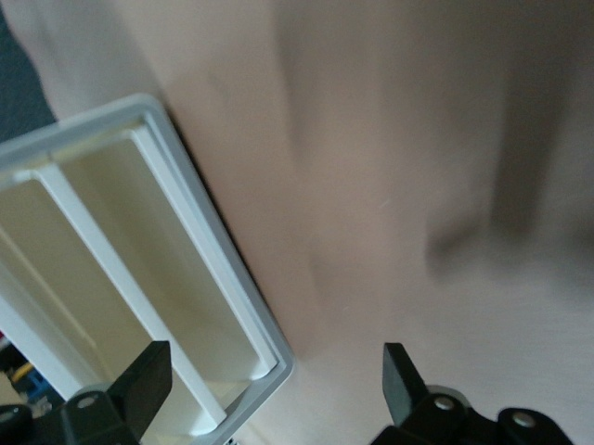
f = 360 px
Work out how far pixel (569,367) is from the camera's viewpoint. It's about 135 millimetres away.
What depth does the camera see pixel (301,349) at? 334 millimetres, roughly.
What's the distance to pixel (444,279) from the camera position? Depth: 158 millimetres.
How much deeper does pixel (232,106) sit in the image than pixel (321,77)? 59 millimetres farther.
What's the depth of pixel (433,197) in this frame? The camera is 140 millimetres from pixel (433,197).
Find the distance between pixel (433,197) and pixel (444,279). Somewhere around 41 millimetres.
